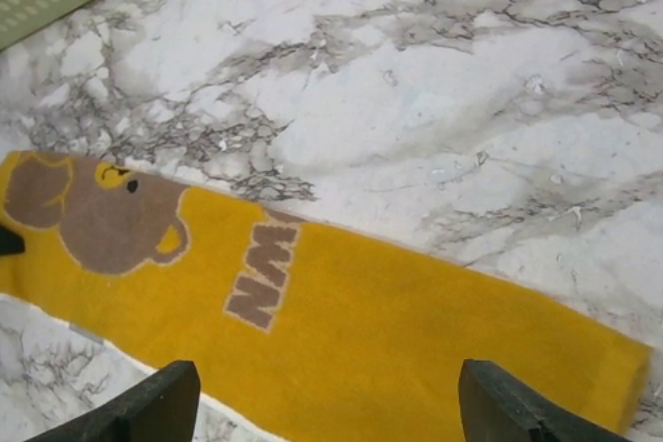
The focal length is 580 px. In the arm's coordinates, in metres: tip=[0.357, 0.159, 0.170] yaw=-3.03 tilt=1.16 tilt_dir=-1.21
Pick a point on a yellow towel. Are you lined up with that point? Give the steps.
Yellow towel: at (326, 322)
Spot straight below the gripper: (496, 394)
Error right in the image ≈ -0.093 m
Error up in the image ≈ 0.044 m
Image right, in the arm's axes = (cos(yaw), sin(yaw)) = (cos(-3.03), sin(-3.03)) = (-0.994, -0.111)
Image up, in the arm's axes = (-sin(yaw), cos(yaw)) = (0.111, -0.994)
Move = error right × image right + error up × image up = -0.093 × (-0.994, -0.111) + 0.044 × (0.111, -0.994) = (0.097, -0.033) m
New position = tip + move = (0.357, 0.159) + (0.097, -0.033) = (0.454, 0.126) m
Length of the move = √(0.097² + (-0.033)²) = 0.102 m
Lined up (within 0.02 m)? 0.102 ≥ 0.02, so no
